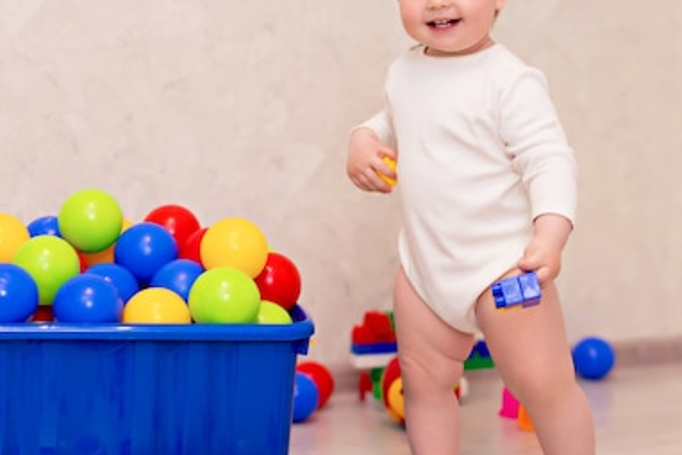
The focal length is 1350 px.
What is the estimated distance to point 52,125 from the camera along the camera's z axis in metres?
2.37

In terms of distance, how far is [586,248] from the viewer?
297 centimetres

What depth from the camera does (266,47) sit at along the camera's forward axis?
256cm

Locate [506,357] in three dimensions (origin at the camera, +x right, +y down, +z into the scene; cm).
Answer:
(22, 17, 180)

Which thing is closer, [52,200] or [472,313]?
[472,313]

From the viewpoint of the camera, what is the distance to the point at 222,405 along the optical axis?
67.8 inches

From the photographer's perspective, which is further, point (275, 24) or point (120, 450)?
point (275, 24)

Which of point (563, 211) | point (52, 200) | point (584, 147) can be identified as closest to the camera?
point (563, 211)

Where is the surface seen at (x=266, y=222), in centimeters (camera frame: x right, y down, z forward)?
(-14, -1, 259)

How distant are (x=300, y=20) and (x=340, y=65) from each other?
117 millimetres

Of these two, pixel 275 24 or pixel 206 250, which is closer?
pixel 206 250

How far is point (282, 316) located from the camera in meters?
1.88

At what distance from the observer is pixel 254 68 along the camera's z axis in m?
2.55

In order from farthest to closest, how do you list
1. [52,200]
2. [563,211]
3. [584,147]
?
[584,147] > [52,200] > [563,211]

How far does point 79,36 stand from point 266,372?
3.01 ft

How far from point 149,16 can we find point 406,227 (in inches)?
31.8

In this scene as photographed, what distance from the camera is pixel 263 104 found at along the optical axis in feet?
8.42

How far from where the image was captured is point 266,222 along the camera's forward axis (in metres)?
2.59

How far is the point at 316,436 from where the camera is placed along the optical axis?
2.33 meters

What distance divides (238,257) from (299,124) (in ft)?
2.39

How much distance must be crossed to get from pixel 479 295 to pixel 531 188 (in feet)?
0.55

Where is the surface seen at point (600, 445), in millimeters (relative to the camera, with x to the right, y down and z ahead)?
(441, 370, 2331)

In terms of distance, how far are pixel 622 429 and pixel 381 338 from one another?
1.53ft
